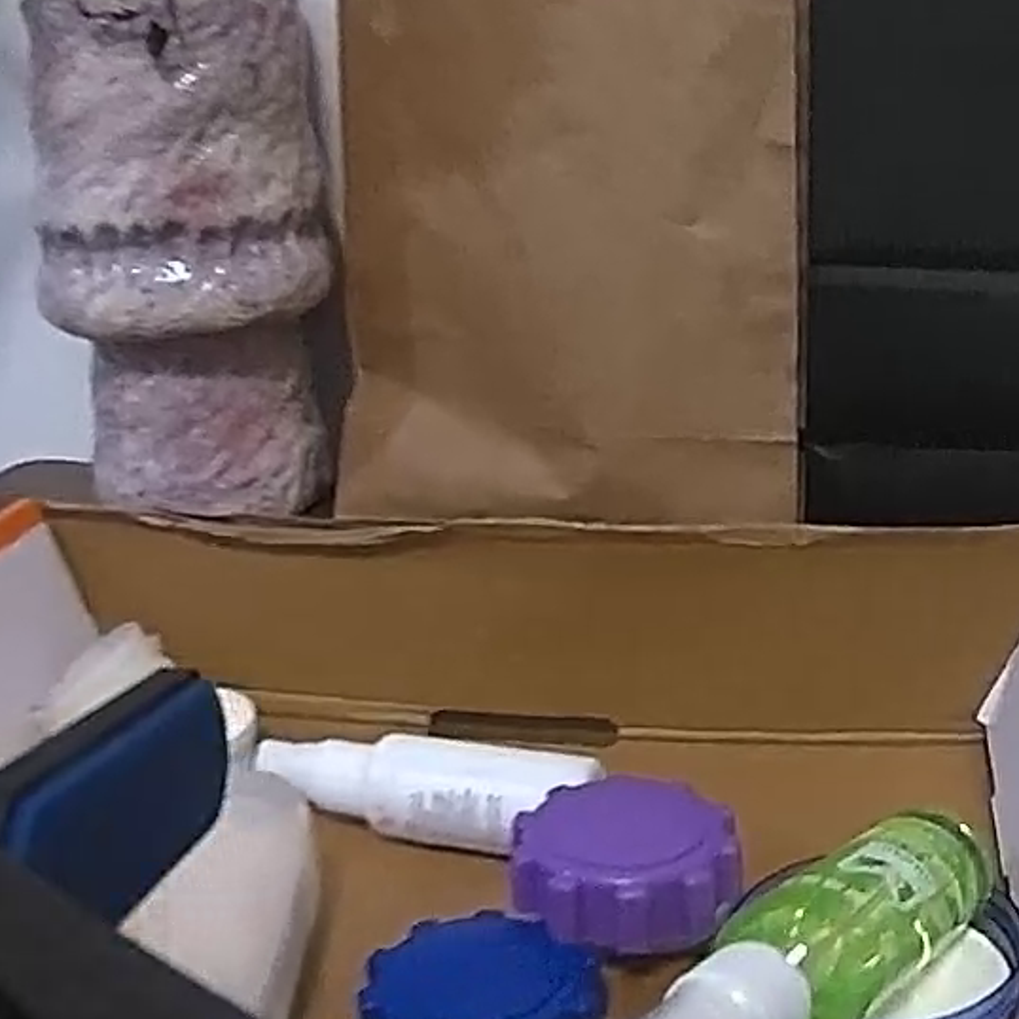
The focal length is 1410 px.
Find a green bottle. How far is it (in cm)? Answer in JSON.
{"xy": [796, 970], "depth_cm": 24.2}
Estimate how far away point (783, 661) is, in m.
0.411
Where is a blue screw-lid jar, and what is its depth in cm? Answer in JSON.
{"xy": [470, 987], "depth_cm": 27.7}
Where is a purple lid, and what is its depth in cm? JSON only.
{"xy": [627, 868], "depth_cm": 29.8}
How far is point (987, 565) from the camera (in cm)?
39.7
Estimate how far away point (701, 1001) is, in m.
0.227
